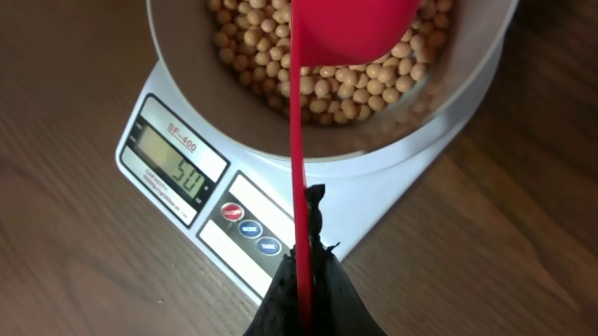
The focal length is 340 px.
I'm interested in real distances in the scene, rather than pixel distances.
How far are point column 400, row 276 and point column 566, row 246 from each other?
8.1 cm.
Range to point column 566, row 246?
16.2 cm.
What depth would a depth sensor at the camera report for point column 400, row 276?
18.8 cm.
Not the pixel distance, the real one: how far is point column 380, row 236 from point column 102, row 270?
21.0 cm.
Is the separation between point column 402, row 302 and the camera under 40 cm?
Yes.
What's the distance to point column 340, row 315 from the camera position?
6.1 cm.
